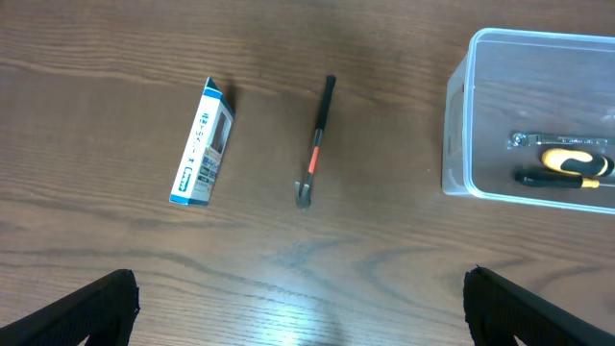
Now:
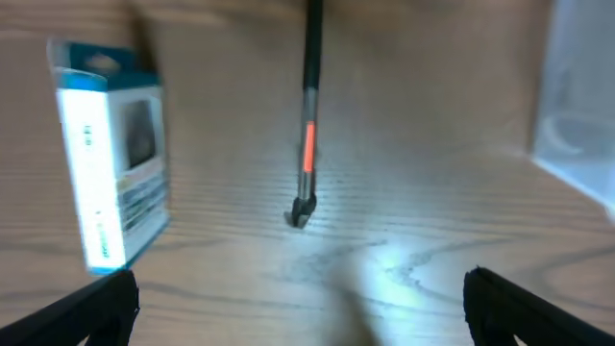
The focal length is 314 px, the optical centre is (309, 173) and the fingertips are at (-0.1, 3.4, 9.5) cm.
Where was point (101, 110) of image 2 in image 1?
[215, 108]
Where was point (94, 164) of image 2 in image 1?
[201, 134]
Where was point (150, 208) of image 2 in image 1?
[208, 180]
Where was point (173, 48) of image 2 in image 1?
[247, 103]
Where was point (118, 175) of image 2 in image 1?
[208, 145]
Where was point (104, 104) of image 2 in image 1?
[217, 106]
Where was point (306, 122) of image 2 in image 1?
[313, 147]
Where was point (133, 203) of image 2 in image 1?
[205, 167]
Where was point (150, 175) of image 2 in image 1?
[215, 160]
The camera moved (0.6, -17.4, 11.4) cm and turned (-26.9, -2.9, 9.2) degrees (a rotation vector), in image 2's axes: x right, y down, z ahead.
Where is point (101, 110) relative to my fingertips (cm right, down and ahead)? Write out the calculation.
In image 1: (215, 108)
Lens distortion: small
Corrected for the turn = (215, 108) rotated by (26.9, 2.9, -9.2) degrees = (188, -53)
Shift in y = -53 − 110 = -163 px
Pixels from centre = -53 − 173 = -226 px
Depth = (focal length × move down − pixels from centre × move ahead) / shift = (314 × (-17.4) − (-226) × 11.4) / (-163) = (-5463.6 − (-2576.4)) / (-163) = -2887.2 / (-163) = 17.7 cm
Right of the camera ≈ -11.9 cm
Down from the camera ≈ -3.6 cm
Offset = (right, down, depth) − fingertips = (-11.9, -3.6, 17.7) − (-0.1, 3.4, 9.5) = (-11.8, -7.0, 8.2) cm
Between the fingers? no
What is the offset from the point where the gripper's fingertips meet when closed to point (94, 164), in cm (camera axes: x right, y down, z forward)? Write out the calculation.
In image 1: (201, 134)
Lens distortion: small
Corrected for the turn = (201, 134) rotated by (26.9, 2.9, -9.2) degrees = (183, -14)
Shift in y = -14 − 164 = -178 px
Pixels from centre = -14 − 173 = -187 px
Depth = (focal length × move down − pixels from centre × move ahead) / shift = (314 × (-17.4) − (-187) × 11.4) / (-178) = (-5463.6 − (-2131.8)) / (-178) = -3331.8 / (-178) = 18.7 cm
Right of the camera ≈ -13.0 cm
Down from the camera ≈ -0.5 cm
Offset = (right, down, depth) − fingertips = (-13.0, -0.5, 18.7) − (-0.1, 3.4, 9.5) = (-12.9, -3.9, 9.2) cm
Between the fingers? no
